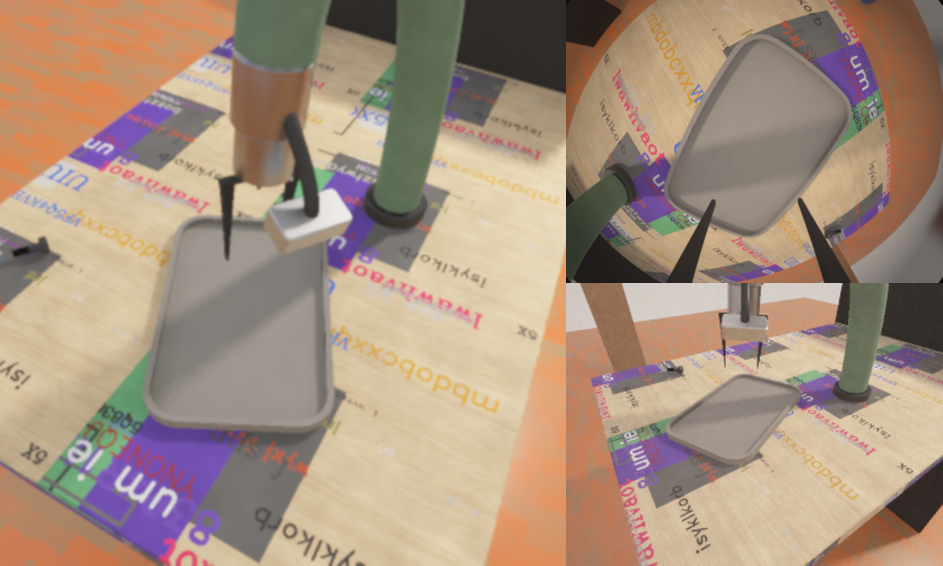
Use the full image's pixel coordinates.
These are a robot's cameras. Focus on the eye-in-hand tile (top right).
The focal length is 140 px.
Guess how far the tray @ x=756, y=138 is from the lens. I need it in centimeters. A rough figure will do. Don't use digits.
twenty centimetres
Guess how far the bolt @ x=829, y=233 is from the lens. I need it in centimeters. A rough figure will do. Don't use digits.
twenty-six centimetres
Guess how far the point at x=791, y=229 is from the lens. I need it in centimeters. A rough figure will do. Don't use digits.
twenty-six centimetres
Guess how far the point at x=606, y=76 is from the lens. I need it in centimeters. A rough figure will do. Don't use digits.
fifteen centimetres
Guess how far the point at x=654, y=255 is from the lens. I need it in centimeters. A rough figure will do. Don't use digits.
twenty-eight centimetres
